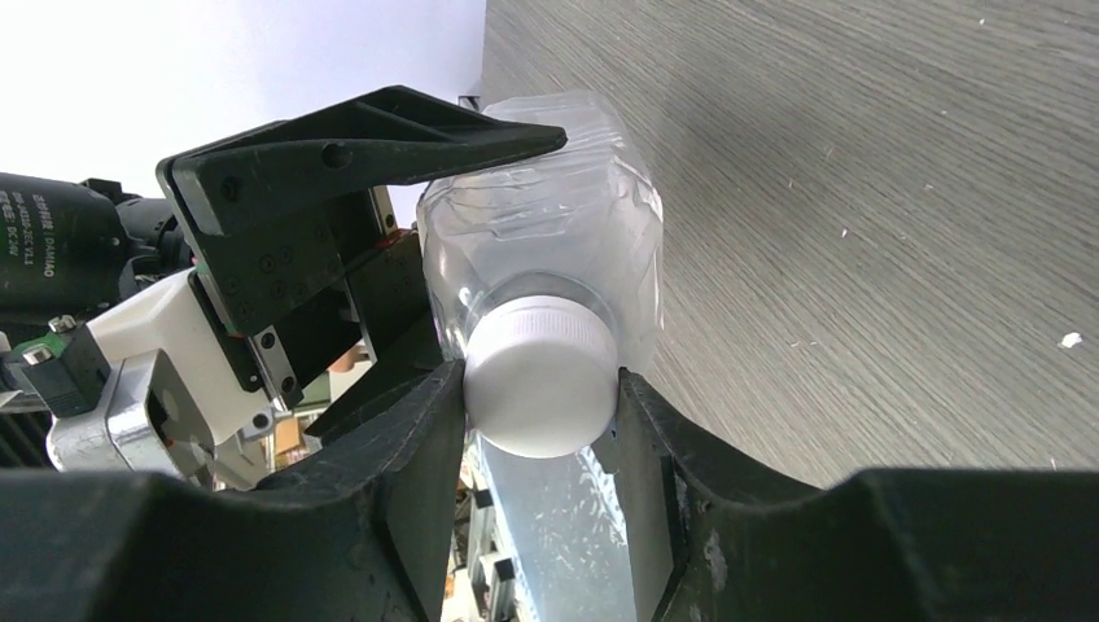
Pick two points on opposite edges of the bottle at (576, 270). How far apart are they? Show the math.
True span: about 7.2 cm
Endpoints: (430, 292), (659, 259)
Span in pixels = sqrt((659 - 430)^2 + (292 - 259)^2) = 231 px
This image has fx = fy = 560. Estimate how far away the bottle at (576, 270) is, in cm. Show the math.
Depth = focal length * true span / span in pixels = 560 * 7.2 / 231 = 17.5 cm
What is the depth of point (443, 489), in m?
0.117
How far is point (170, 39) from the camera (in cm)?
56.4
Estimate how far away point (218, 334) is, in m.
0.189
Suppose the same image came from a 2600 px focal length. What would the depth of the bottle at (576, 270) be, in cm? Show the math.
Depth = focal length * true span / span in pixels = 2600 * 7.2 / 231 = 81.0 cm
